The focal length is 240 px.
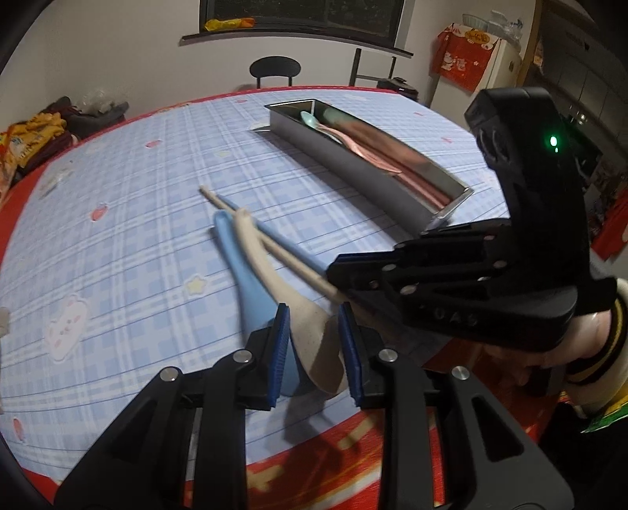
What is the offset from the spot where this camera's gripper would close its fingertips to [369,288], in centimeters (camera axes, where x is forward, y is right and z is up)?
(1.2, 3.3, 1.3)

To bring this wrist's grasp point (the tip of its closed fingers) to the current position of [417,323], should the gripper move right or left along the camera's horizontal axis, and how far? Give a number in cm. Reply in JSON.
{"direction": "right", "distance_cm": 4.9}

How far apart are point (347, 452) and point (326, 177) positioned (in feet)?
0.834

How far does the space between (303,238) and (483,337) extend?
0.153m

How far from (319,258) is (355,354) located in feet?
0.369

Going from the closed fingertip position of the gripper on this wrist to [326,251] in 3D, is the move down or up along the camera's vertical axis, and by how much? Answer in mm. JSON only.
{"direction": "up", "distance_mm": 35}

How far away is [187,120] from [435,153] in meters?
0.454

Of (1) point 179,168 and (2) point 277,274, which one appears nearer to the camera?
(2) point 277,274

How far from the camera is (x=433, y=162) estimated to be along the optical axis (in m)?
0.246

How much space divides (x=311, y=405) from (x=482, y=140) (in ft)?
0.608

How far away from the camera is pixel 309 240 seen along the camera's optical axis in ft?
0.656

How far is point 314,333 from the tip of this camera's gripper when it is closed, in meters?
0.019

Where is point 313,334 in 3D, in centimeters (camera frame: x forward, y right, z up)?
(14.2, -0.1, -5.0)

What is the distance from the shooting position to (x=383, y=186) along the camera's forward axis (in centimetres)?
21.5

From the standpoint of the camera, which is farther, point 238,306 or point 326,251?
point 326,251

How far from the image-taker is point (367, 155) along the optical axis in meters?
0.280

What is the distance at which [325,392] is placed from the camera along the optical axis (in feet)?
0.414

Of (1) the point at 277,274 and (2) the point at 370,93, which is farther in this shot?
(2) the point at 370,93

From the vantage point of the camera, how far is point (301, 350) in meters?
0.137

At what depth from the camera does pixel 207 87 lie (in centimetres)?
93.9

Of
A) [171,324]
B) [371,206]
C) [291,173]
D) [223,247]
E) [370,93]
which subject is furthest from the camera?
[370,93]

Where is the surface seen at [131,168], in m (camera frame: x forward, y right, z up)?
(0.247, -0.250, 0.115)

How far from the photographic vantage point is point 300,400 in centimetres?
12.2

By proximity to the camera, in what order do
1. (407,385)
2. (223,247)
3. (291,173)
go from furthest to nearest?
(291,173), (223,247), (407,385)

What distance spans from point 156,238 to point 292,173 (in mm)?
158

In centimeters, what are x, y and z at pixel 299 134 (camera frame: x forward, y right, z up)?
(27.8, -1.9, 14.7)

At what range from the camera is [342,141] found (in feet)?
0.931
